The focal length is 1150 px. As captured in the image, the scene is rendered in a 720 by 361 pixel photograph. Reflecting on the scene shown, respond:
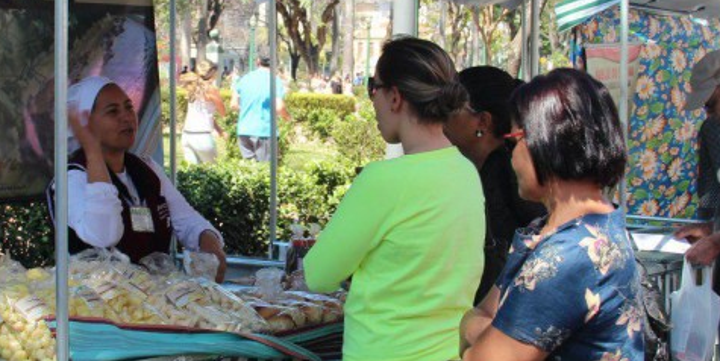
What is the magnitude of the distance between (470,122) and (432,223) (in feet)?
3.36

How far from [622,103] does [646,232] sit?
1.07m

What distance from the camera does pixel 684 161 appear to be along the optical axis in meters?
9.86

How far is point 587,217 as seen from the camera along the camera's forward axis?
2628mm

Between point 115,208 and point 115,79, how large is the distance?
56.2 inches

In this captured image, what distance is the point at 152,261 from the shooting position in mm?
4636

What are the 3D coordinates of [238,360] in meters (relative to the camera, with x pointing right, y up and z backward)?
(-0.39, -0.57, -3.65)

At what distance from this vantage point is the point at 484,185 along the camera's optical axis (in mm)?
4076

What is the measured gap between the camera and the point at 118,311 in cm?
377

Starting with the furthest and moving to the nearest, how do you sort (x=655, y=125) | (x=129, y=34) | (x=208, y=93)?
1. (x=208, y=93)
2. (x=655, y=125)
3. (x=129, y=34)

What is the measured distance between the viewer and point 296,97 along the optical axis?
32.0 metres

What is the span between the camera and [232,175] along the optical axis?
9.58 m

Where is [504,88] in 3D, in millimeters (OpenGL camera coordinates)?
(523, 334, -4248)

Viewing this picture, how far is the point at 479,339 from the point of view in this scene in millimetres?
2668

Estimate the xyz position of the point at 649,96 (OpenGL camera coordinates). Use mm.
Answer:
(2341, 682, -9543)

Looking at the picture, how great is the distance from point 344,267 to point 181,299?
3.13 ft

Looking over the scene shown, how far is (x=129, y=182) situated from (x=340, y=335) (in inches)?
56.5

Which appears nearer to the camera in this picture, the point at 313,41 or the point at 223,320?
the point at 223,320

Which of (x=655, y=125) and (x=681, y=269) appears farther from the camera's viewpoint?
(x=655, y=125)

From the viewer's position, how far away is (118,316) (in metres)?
3.75

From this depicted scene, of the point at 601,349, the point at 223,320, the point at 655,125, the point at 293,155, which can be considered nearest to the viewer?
the point at 601,349

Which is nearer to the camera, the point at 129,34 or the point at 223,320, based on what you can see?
the point at 223,320

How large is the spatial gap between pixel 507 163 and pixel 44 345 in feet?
5.63
